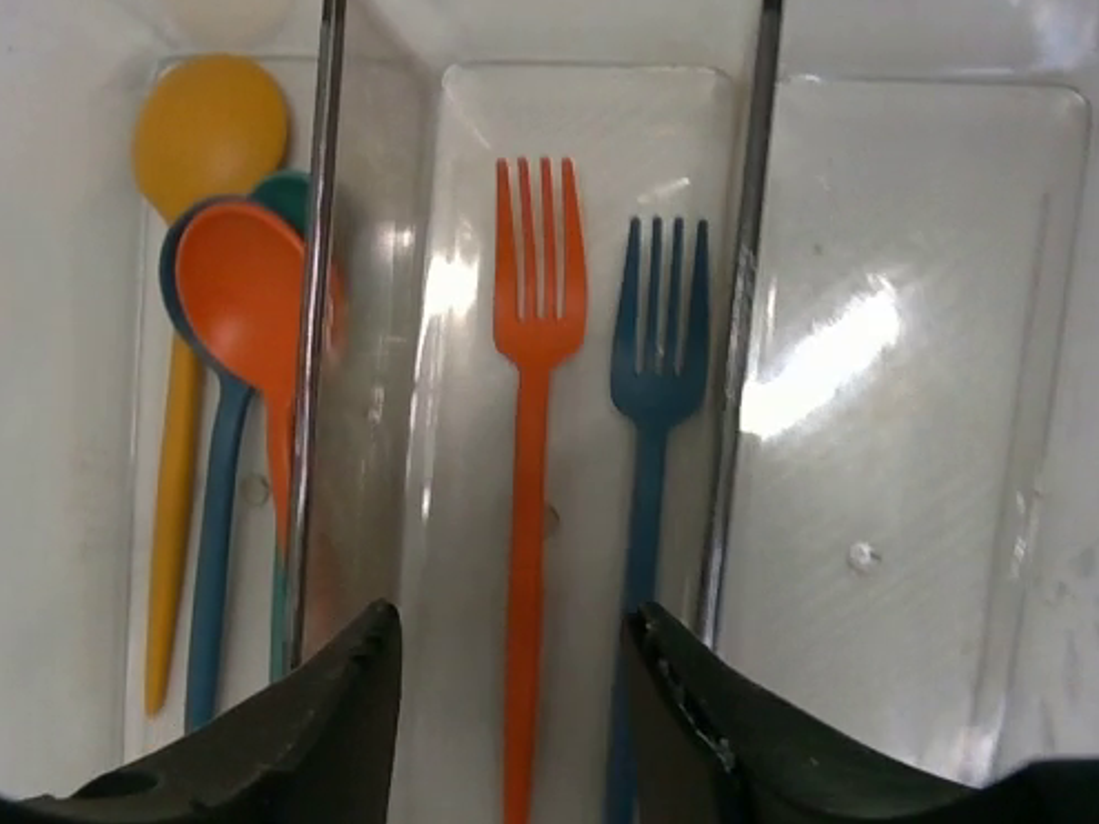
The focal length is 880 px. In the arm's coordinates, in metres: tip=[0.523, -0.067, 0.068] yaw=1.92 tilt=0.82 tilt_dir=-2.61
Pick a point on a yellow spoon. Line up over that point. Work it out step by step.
Yellow spoon: at (209, 134)
Where the gripper would land: (572, 562)
Gap right in the image: about -0.086 m
Gap up in the image: about 0.107 m
Image right, in the arm's axes = (cos(yaw), sin(yaw)) = (cos(1.92), sin(1.92)) = (-0.342, 0.940)
Image up, in the arm's axes = (-sin(yaw), cos(yaw)) = (-0.940, -0.342)
Move = gap right * image right + gap up * image up = -0.086 * (-0.342, 0.940) + 0.107 * (-0.940, -0.342) = (-0.071, -0.117) m
Goal = tip + move = (0.523, -0.067) + (-0.071, -0.117) = (0.452, -0.184) m
Length of the move = sqrt((-0.071)^2 + (-0.117)^2) = 0.137 m
Lined up before the move (within 0.02 m)? 0.137 >= 0.02, so no
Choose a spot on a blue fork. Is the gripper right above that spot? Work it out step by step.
Blue fork: at (658, 354)
Where the gripper would land: (572, 562)
Gap right in the image: about 0.022 m
Gap up in the image: about 0.052 m
Image right, in the arm's axes = (cos(yaw), sin(yaw)) = (cos(1.92), sin(1.92)) = (-0.342, 0.940)
Image up, in the arm's axes = (-sin(yaw), cos(yaw)) = (-0.940, -0.342)
Move = gap right * image right + gap up * image up = 0.022 * (-0.342, 0.940) + 0.052 * (-0.940, -0.342) = (-0.056, 0.003) m
Goal = tip + move = (0.523, -0.067) + (-0.056, 0.003) = (0.467, -0.064) m
Length of the move = sqrt((-0.056)^2 + 0.003^2) = 0.056 m
Lined up (within 0.02 m)? 0.056 >= 0.02, so no
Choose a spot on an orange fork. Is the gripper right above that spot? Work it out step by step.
Orange fork: at (540, 332)
Where the gripper would land: (572, 562)
Gap right in the image: about -0.007 m
Gap up in the image: about 0.058 m
Image right, in the arm's axes = (cos(yaw), sin(yaw)) = (cos(1.92), sin(1.92)) = (-0.342, 0.940)
Image up, in the arm's axes = (-sin(yaw), cos(yaw)) = (-0.940, -0.342)
Move = gap right * image right + gap up * image up = -0.007 * (-0.342, 0.940) + 0.058 * (-0.940, -0.342) = (-0.052, -0.026) m
Goal = tip + move = (0.523, -0.067) + (-0.052, -0.026) = (0.471, -0.093) m
Length of the move = sqrt((-0.052)^2 + (-0.026)^2) = 0.058 m
Lined up (within 0.02 m)? 0.058 >= 0.02, so no
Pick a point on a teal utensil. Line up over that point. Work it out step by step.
Teal utensil: at (283, 194)
Where the gripper would land: (572, 562)
Gap right in the image: about -0.062 m
Gap up in the image: about 0.089 m
Image right, in the arm's axes = (cos(yaw), sin(yaw)) = (cos(1.92), sin(1.92)) = (-0.342, 0.940)
Image up, in the arm's axes = (-sin(yaw), cos(yaw)) = (-0.940, -0.342)
Move = gap right * image right + gap up * image up = -0.062 * (-0.342, 0.940) + 0.089 * (-0.940, -0.342) = (-0.062, -0.089) m
Goal = tip + move = (0.523, -0.067) + (-0.062, -0.089) = (0.461, -0.156) m
Length of the move = sqrt((-0.062)^2 + (-0.089)^2) = 0.108 m
Lined up before the move (within 0.02 m)? 0.108 >= 0.02, so no
